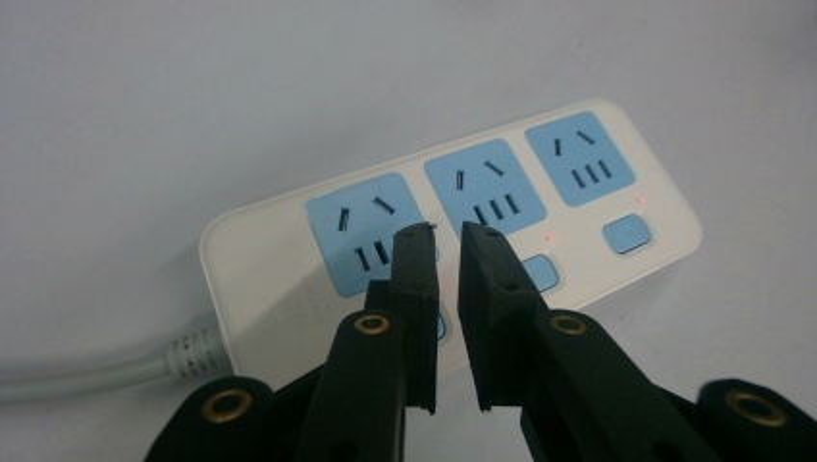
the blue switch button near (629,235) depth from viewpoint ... 14.8 centimetres
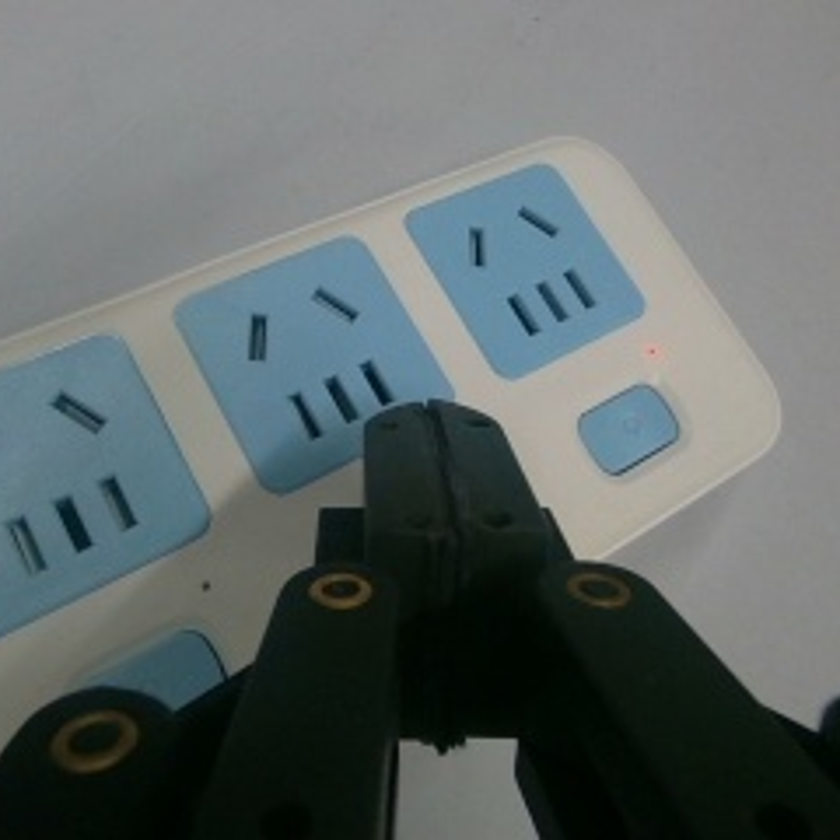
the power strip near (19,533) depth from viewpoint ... 10.1 centimetres
